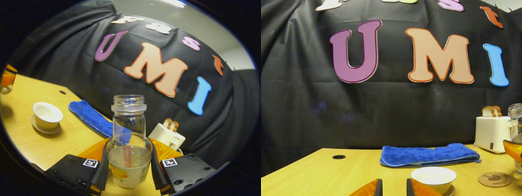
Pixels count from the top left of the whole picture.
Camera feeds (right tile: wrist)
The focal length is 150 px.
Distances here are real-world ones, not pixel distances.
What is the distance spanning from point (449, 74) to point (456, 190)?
0.554m

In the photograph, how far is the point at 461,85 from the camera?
2.057 ft

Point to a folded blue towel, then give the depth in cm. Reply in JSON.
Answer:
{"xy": [429, 154], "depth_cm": 39.3}

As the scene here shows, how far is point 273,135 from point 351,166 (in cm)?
44.7

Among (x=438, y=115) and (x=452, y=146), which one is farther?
(x=438, y=115)

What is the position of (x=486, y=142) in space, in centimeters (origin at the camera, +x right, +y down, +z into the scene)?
(39.6, 19.2, 48.0)

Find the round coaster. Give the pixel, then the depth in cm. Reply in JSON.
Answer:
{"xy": [495, 179], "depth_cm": 21.9}

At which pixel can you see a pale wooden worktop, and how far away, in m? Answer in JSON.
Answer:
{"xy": [295, 191], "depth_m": 0.191}

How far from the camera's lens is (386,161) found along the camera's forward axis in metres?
0.400

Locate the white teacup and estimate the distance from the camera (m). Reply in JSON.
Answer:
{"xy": [434, 179], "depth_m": 0.210}

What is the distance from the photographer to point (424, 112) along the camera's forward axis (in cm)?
61.7

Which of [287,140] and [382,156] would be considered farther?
[287,140]

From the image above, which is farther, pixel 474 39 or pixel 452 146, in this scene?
pixel 474 39

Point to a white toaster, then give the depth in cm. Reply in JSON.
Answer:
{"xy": [492, 133], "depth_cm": 44.8}

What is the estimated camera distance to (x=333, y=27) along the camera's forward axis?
2.171ft

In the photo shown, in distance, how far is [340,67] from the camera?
0.631 m

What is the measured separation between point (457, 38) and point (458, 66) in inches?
7.68

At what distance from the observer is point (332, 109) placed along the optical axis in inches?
24.43

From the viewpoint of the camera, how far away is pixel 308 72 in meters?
0.628

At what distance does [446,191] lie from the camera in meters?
0.196

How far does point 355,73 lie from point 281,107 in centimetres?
40.7

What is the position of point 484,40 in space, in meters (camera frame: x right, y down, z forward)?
(0.534, -0.408, 0.661)
